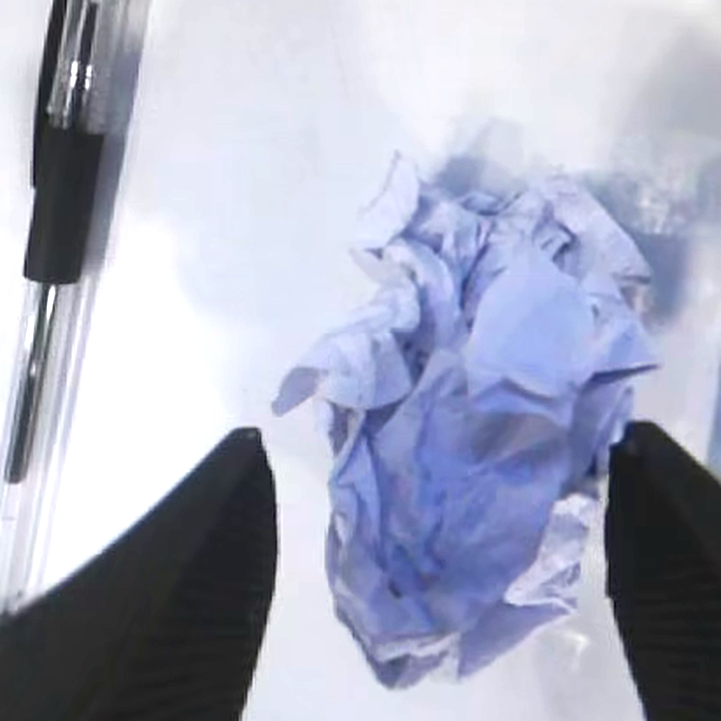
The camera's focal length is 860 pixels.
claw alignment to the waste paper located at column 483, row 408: Right: 7 millimetres, up: 4 millimetres
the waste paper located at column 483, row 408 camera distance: 124 millimetres
